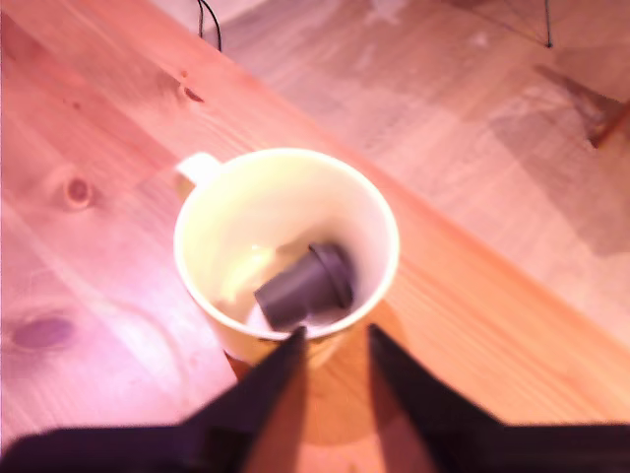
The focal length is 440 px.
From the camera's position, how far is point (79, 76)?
0.293 m

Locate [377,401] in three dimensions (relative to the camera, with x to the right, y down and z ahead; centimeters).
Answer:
(1.4, 3.9, 10.8)

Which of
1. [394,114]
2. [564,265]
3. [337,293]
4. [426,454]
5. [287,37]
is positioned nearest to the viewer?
[426,454]

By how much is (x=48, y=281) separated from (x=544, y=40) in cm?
182.5

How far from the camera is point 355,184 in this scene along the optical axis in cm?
17.8

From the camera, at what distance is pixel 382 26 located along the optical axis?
1521mm

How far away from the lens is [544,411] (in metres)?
0.221

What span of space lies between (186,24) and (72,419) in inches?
57.07

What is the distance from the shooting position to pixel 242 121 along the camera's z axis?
0.289 meters

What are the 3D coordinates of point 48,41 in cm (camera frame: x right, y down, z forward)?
(-18.5, -13.6, 30.6)

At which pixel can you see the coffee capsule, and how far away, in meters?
(304, 289), 0.193 meters

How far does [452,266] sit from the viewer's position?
25.4cm

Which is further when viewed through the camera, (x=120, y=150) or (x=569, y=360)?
(x=120, y=150)

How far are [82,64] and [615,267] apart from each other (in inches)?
50.07

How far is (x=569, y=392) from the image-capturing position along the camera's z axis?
0.743 feet

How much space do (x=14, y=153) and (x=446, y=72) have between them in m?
1.415

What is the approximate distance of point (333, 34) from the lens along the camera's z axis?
1.464m

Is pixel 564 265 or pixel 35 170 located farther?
pixel 564 265
